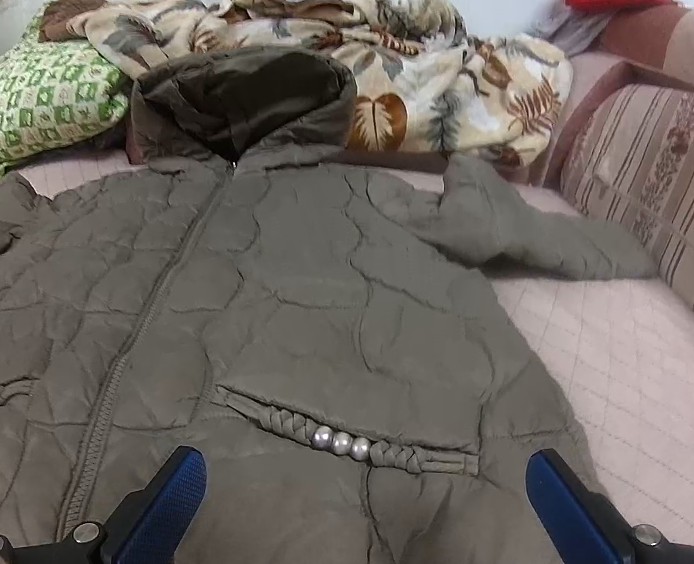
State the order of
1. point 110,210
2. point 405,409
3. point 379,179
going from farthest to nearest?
1. point 379,179
2. point 110,210
3. point 405,409

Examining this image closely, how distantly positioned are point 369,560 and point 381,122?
0.622m

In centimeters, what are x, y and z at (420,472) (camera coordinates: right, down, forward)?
(3.4, 8.8, 16.4)

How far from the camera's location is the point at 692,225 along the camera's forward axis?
1.301ft

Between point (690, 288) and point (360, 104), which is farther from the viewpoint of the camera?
point (360, 104)

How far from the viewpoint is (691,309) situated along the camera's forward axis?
0.397m

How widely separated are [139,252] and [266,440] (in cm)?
23.1

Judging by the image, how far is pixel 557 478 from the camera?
0.256ft

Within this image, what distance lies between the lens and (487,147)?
630 mm

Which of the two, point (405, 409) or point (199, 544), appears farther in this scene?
point (405, 409)

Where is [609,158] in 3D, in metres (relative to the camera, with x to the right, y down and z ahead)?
(0.483, -0.254, 0.585)

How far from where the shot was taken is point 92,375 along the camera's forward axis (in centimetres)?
19.1

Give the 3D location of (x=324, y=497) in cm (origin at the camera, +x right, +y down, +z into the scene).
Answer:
(-1.1, 9.3, 15.0)

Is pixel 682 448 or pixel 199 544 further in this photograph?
pixel 682 448

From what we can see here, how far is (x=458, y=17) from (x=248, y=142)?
571 millimetres

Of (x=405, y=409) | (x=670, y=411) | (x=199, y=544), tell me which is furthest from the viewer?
(x=670, y=411)

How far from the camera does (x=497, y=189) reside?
399 millimetres

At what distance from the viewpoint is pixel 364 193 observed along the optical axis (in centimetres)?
45.7

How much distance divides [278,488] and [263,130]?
0.471m

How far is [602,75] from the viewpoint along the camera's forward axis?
608 millimetres

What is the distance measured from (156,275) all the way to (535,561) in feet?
1.031

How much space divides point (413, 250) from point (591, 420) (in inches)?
8.23

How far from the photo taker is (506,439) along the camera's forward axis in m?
0.179
